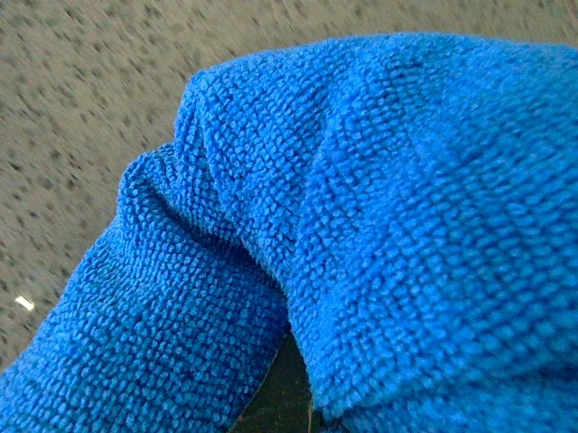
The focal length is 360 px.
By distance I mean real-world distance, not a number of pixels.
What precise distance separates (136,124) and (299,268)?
7.0 centimetres

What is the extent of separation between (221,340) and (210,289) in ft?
0.035

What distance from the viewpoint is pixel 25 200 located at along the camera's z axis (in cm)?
10.3

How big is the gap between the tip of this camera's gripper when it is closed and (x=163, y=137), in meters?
0.065

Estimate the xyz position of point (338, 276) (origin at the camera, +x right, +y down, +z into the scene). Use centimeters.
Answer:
(0.8, 0.9, 6.1)

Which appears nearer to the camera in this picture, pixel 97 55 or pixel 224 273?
pixel 224 273

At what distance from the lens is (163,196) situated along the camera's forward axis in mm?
82

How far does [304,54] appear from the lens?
0.243ft

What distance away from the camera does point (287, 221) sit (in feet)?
0.222

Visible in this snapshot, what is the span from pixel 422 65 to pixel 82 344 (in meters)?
0.085

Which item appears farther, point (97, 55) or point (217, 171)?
point (97, 55)

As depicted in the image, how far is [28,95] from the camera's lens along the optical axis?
102 mm

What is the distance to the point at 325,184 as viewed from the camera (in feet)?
0.206

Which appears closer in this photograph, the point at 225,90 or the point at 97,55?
the point at 225,90

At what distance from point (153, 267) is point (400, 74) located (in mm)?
63

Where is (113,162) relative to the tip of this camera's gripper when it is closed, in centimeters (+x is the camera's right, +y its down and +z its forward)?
(-5.9, -3.9, 0.4)

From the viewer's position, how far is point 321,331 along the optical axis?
6.2 centimetres

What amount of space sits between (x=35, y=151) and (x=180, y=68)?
0.048m

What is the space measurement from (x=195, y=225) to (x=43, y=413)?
4.5 cm

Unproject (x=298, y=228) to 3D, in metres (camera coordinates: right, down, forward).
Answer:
(0.002, 0.001, 0.066)

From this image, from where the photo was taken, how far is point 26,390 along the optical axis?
0.068m

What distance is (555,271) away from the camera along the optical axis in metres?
0.052

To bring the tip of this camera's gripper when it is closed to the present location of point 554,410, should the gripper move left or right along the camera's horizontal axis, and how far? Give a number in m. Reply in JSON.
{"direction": "right", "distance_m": 0.030}

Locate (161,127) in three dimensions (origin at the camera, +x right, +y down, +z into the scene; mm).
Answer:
(-37, -27, 105)
